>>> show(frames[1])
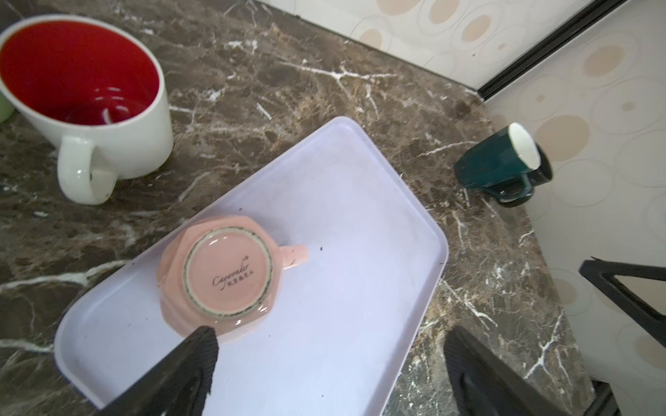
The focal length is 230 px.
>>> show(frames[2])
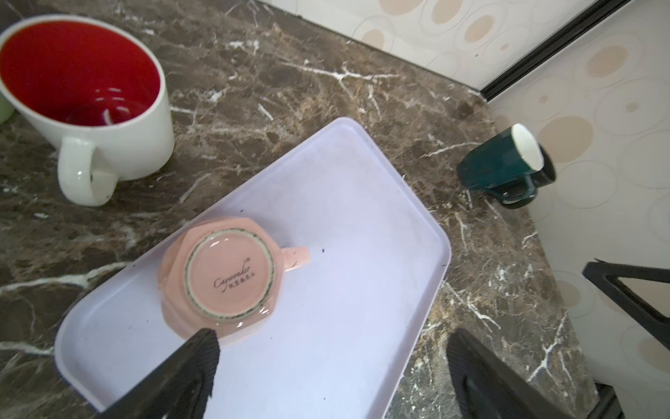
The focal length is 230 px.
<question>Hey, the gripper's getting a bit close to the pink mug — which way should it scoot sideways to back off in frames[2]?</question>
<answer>Right</answer>
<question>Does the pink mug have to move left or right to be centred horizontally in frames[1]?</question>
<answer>Right</answer>
